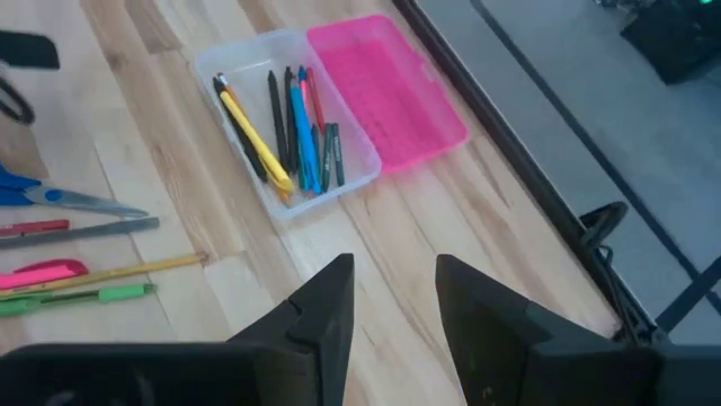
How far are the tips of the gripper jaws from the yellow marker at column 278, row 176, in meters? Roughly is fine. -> 0.30 meters
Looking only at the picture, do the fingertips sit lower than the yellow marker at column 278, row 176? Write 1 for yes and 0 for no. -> 1
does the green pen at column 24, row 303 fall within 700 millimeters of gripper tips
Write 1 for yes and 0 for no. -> 1
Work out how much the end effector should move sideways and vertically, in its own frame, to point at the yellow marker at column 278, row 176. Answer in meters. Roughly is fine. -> Left 0.10 meters, down 0.05 meters
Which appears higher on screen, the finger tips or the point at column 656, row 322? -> The finger tips
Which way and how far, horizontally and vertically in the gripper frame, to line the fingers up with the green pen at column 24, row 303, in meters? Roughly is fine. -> Left 0.29 meters, down 0.13 meters
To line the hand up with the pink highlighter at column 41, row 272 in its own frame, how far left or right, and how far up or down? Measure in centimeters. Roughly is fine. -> Left 28 centimeters, down 11 centimeters
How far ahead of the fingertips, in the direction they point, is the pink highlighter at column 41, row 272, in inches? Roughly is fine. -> 7 inches
